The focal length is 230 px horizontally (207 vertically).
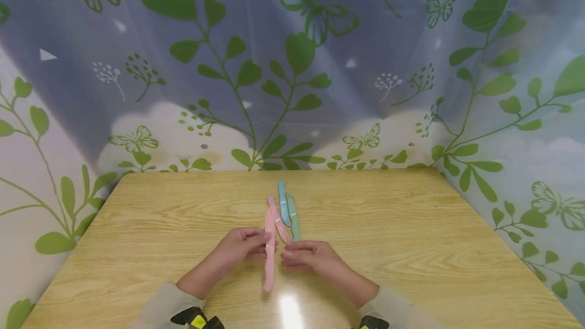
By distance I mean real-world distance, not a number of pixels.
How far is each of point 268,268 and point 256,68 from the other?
43.3cm

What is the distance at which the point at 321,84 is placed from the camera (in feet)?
1.634

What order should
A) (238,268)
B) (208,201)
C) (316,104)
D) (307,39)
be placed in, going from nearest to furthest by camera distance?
(307,39), (238,268), (316,104), (208,201)

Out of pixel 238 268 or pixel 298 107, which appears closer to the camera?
pixel 238 268

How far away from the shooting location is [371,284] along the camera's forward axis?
0.380 m

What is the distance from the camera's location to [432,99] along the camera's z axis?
0.563 metres

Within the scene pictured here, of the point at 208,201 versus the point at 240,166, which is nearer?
the point at 208,201

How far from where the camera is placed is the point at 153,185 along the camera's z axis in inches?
25.43

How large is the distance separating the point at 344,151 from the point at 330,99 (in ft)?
0.682

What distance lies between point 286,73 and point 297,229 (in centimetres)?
39.0

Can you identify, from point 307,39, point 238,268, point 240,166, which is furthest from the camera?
point 240,166

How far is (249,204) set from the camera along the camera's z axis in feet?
2.022

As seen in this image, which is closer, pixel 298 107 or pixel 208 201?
pixel 298 107

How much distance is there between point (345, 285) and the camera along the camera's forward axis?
380 millimetres

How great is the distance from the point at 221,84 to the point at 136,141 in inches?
12.28

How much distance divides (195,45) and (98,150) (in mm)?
405

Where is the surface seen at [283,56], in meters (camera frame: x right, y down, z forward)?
(-0.017, -0.233, 0.446)

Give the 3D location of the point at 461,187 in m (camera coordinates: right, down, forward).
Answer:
(0.505, 0.075, 0.689)

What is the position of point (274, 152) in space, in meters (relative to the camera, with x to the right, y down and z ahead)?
(-0.052, -0.040, 0.657)

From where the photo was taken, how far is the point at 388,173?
2.493 feet

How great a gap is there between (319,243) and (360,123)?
1.150ft

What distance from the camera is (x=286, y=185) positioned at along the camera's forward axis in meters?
0.691

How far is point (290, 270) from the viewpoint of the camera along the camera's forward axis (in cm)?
45.6
